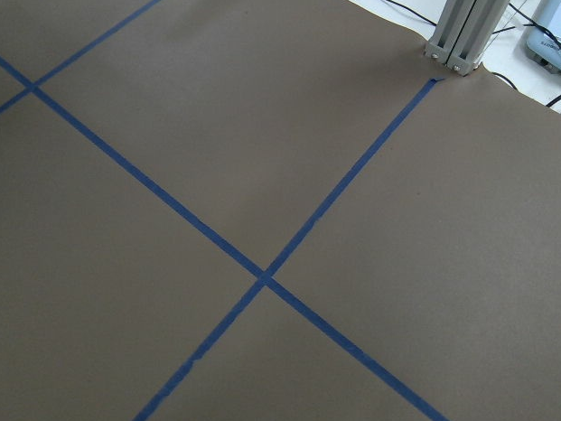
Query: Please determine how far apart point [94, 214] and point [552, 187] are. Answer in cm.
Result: 51.9 cm
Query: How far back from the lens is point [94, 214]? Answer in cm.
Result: 46.4 cm
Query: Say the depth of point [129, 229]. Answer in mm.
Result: 455 mm
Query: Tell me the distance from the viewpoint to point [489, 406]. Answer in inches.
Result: 14.8 in
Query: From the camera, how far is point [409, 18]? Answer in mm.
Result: 754 mm
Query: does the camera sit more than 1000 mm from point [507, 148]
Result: no
